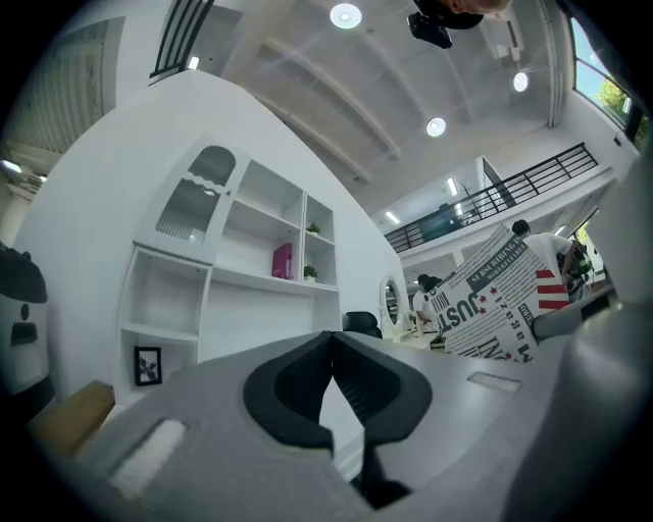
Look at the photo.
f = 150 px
Where along the depth axis is the point at (407, 128), counting from the camera in meters? Roughly is fine.
About 3.2 meters.
Camera-to-point at (462, 173) range in meters? Roughly is fine.
About 3.4 meters.
Based on this photo, what's the distance between the point at (345, 303) and the point at (396, 240) in meters? Roughly is fine.
About 4.0 meters.
Determine the distance from the point at (362, 308) to the point at (462, 173). Measure in meters. Roughly is fine.
About 5.1 meters.
